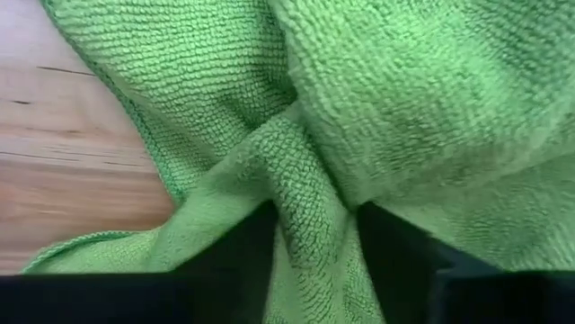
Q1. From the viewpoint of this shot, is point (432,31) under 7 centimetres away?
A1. no

